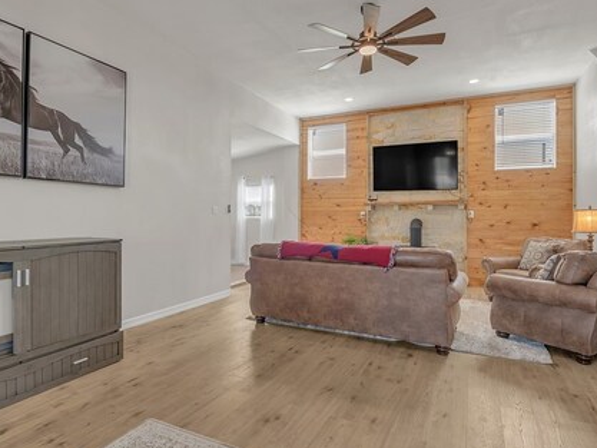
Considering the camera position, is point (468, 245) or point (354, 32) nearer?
point (354, 32)

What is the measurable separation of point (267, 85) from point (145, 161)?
262cm

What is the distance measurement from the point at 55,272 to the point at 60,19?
215cm

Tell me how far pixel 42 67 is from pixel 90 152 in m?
0.73

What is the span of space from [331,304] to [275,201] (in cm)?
477

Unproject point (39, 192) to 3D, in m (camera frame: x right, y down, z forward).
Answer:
(-2.03, -0.24, 2.86)

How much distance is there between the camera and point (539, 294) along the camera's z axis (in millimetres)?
3207

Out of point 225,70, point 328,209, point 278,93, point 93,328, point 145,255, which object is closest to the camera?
point 93,328

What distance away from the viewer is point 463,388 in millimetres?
2576

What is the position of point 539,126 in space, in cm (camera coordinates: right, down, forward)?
(372, -152, 623)

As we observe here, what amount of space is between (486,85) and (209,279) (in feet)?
16.3

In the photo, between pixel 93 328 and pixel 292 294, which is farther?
pixel 292 294

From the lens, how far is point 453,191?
6.69m

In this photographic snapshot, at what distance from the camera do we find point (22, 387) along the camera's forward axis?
7.15 ft

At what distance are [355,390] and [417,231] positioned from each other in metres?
4.73

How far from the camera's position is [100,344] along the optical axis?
8.77ft

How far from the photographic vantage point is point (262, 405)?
224 centimetres

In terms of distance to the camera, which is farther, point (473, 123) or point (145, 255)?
point (473, 123)

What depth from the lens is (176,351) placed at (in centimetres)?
308

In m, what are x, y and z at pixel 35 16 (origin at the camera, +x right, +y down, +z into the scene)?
(-2.05, -1.61, 2.85)

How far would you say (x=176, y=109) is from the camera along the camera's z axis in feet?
14.2

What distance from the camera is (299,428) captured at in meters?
2.01

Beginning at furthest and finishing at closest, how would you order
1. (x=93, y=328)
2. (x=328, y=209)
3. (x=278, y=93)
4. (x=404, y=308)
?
(x=328, y=209), (x=278, y=93), (x=404, y=308), (x=93, y=328)
